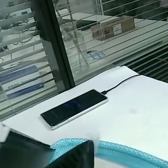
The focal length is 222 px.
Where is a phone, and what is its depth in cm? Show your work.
Pixel: (75, 108)
Edge pixels: (46, 122), (103, 93)
Size in the image = sqrt((103 - 46)^2 + (122 - 93)^2) = 64 px
True size ≈ 17.3 cm
Depth = focal length * true size / size in the image = 222 * 17.3 / 64 = 60.0 cm
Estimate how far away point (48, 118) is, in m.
0.563
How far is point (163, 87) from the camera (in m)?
0.613
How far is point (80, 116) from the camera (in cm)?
56.1
